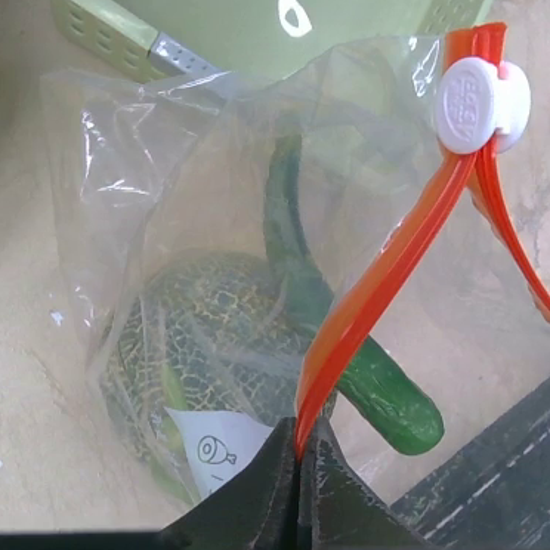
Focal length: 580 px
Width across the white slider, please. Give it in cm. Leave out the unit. 1.7
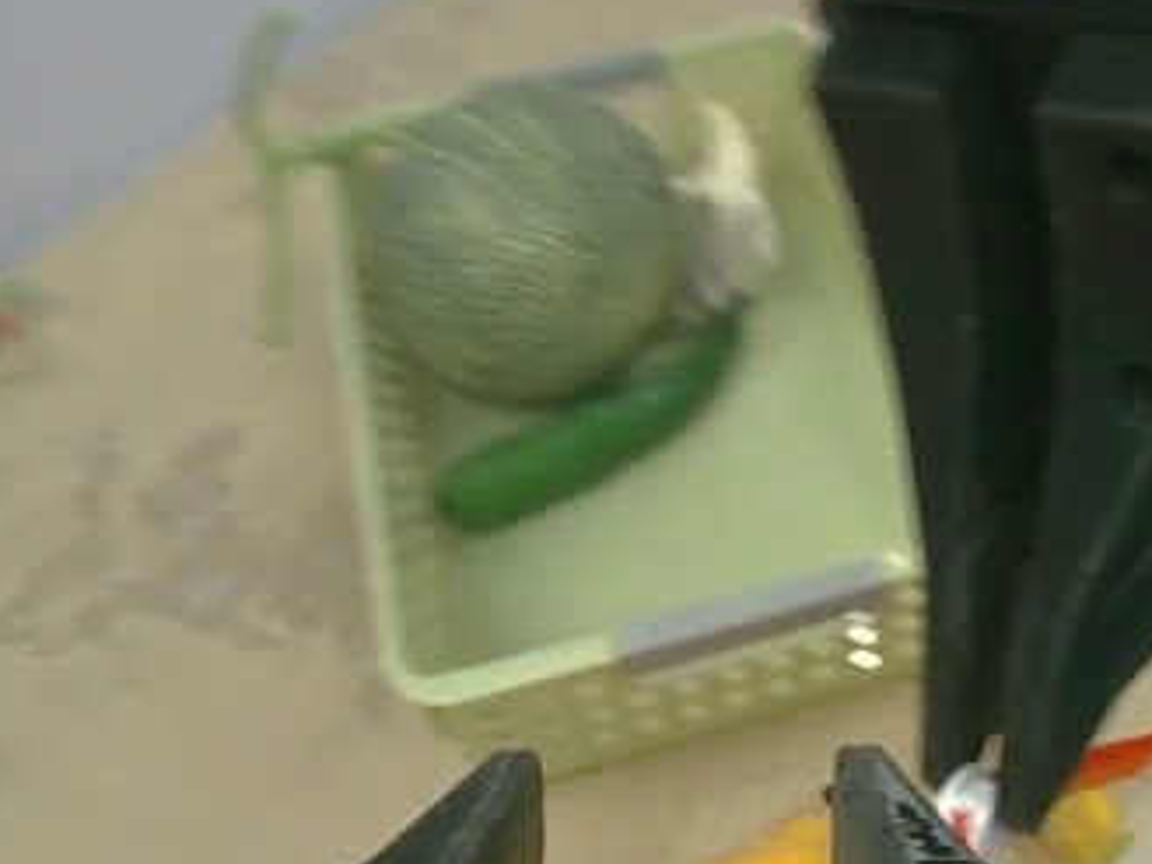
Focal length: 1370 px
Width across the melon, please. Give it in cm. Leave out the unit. 11.2
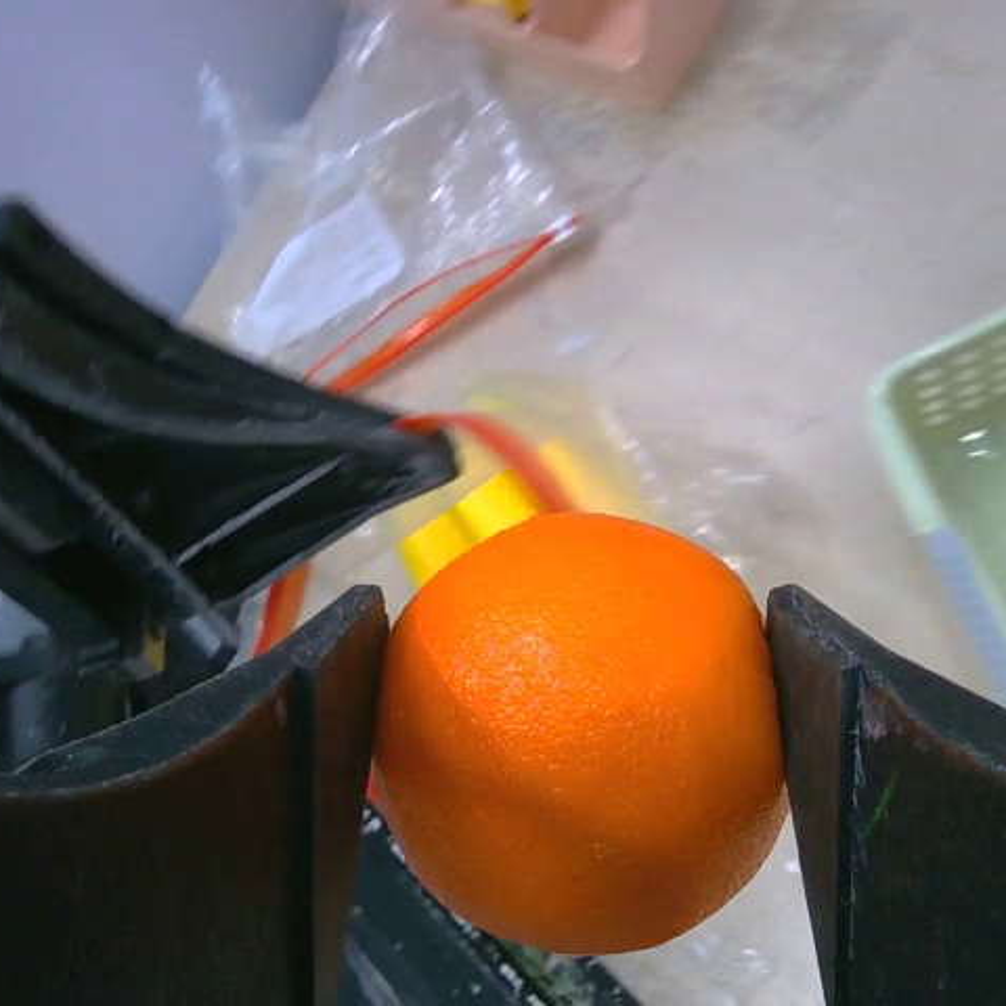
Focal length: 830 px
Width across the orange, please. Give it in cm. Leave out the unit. 6.1
